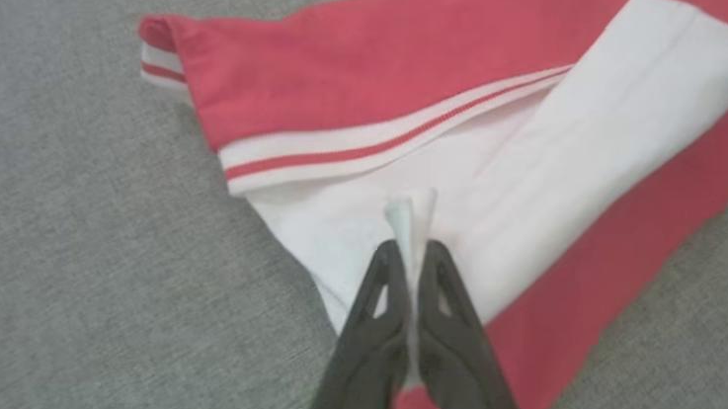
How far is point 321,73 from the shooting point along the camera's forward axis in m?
0.165

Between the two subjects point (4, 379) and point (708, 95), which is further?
point (4, 379)

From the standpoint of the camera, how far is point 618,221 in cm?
15.3

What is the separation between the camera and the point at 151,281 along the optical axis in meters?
0.154

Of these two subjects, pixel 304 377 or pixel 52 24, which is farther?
pixel 52 24

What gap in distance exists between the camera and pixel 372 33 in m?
0.174

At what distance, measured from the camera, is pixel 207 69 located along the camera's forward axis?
15.8 centimetres

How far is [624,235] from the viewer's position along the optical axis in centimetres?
15.2

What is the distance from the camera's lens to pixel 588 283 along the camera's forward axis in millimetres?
146

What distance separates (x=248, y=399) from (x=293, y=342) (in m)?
0.020

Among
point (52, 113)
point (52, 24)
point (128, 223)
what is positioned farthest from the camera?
point (52, 24)

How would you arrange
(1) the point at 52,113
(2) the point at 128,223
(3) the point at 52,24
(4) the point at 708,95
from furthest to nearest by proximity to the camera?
(3) the point at 52,24, (1) the point at 52,113, (2) the point at 128,223, (4) the point at 708,95

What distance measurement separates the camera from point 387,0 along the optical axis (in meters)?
0.183

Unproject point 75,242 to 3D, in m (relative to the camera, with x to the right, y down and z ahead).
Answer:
(-0.092, 0.012, 0.161)

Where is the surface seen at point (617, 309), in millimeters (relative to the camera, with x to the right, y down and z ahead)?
(81, 33, 146)

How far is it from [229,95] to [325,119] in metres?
0.031

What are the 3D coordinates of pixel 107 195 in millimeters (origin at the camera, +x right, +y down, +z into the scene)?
(-86, -3, 169)

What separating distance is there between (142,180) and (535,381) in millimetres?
143

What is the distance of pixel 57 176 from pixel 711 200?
0.229 m

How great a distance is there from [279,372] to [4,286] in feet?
0.296

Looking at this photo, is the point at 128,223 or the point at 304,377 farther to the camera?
the point at 128,223

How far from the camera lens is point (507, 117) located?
15.5 centimetres

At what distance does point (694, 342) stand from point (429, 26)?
14.2 centimetres
